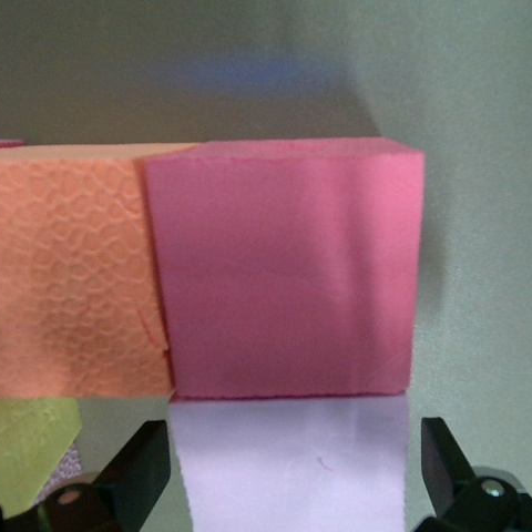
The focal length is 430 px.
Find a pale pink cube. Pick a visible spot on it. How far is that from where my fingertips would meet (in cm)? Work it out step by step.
Where the fingertips would meet: at (295, 423), depth: about 16.4 cm
Pale pink cube: at (287, 466), depth: about 11.5 cm
Ahead = object depth - fingertip depth = 11.5 - 16.4 = -4.9 cm
Right of the fingertips: about 0.1 cm
Down from the fingertips: about -0.6 cm
Distance = sqrt(ahead^2 + right^2 + down^2) = sqrt((-4.9)^2 + 0.1^2 + (-0.6)^2) = 4.9 cm
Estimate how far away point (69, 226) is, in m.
0.091
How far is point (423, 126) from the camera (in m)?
0.146
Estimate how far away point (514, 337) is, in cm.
17.3
